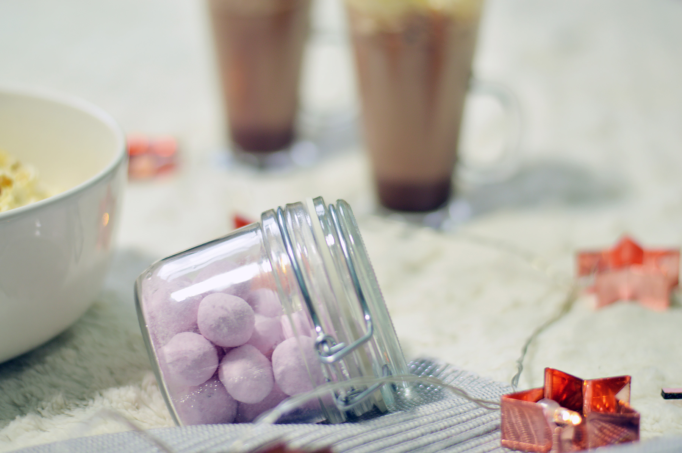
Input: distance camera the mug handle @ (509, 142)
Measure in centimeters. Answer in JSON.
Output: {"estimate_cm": 58.4}
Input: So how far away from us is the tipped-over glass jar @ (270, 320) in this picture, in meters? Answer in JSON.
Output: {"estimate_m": 0.361}
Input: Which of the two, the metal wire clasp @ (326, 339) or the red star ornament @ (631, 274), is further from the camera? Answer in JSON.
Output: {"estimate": "red star ornament"}
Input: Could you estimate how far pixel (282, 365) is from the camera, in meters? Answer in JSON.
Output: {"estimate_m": 0.355}
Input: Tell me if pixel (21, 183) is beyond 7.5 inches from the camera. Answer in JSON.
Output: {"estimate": true}
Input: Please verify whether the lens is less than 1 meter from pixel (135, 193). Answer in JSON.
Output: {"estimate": true}
